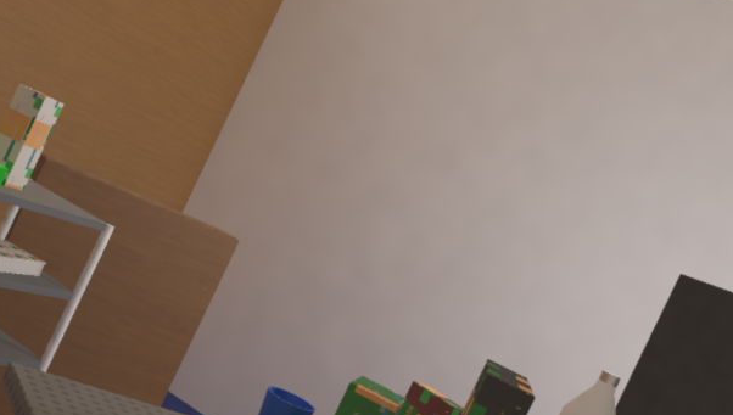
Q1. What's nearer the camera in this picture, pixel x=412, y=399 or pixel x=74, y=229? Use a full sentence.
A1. Depth-wise, of pixel x=412, y=399 and pixel x=74, y=229, the nearer is pixel x=412, y=399.

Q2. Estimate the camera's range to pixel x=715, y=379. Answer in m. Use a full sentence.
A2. Pixel x=715, y=379 is at a depth of 1.63 m.

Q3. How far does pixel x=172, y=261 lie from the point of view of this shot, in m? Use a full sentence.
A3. The camera is separated from pixel x=172, y=261 by 2.58 m.

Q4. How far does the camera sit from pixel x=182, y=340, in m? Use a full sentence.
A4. The camera sees pixel x=182, y=340 at a depth of 2.65 m.

